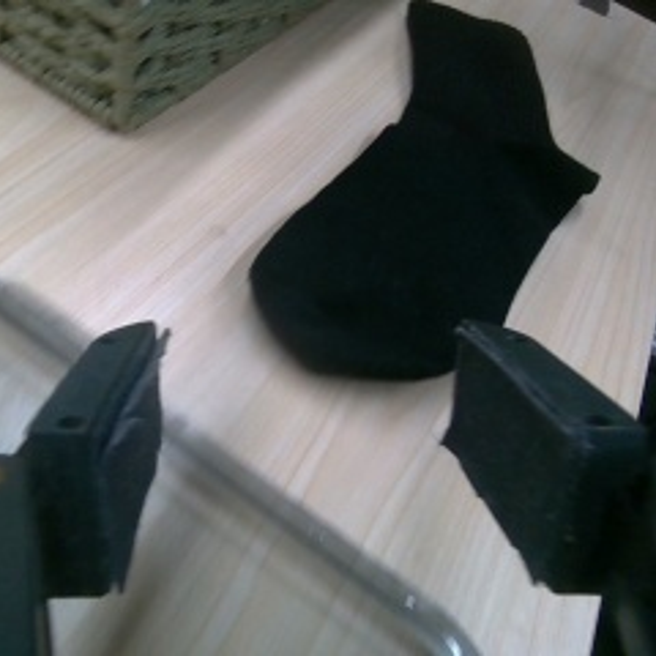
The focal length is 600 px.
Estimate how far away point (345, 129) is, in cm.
24.9
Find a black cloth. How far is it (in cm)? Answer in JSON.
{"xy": [397, 258], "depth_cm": 20.1}
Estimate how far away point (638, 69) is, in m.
0.359
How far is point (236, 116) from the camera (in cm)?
23.6
